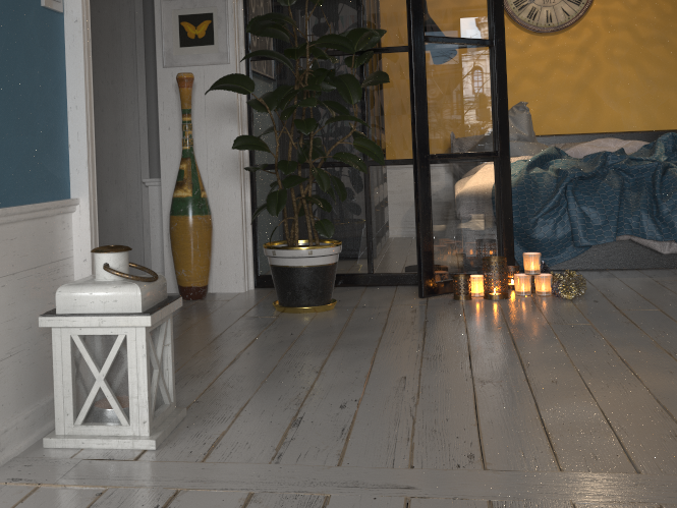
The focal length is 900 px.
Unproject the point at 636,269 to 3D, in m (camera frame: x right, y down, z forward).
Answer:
(1.61, 0.07, 5.08)

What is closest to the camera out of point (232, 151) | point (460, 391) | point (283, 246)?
point (460, 391)

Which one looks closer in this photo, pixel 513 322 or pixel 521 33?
pixel 513 322

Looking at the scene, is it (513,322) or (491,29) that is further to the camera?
(491,29)

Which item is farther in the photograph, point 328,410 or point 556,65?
point 556,65

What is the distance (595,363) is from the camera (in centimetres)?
297

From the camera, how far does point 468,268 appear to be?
4436 millimetres

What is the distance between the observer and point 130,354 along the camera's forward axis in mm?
2205

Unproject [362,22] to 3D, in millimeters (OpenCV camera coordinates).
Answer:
(130, -1190, 4576)

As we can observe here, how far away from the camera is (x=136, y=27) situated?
4.85 m

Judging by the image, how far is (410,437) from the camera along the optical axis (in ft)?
7.45

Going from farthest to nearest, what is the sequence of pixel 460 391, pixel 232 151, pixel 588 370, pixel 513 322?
1. pixel 232 151
2. pixel 513 322
3. pixel 588 370
4. pixel 460 391

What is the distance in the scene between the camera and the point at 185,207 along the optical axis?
433cm

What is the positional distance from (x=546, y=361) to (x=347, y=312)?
1.18 m

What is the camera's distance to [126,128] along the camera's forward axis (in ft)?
16.4

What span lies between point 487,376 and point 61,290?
1.32 meters

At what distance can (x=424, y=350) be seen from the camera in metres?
3.21

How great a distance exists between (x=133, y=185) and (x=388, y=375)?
8.61 ft

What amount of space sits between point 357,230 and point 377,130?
53 centimetres

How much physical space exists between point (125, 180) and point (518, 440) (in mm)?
3363

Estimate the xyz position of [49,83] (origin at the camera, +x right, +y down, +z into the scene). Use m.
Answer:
(-0.79, -0.46, 2.39)

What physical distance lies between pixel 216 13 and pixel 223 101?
454 millimetres

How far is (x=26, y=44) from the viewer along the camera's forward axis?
2256 millimetres
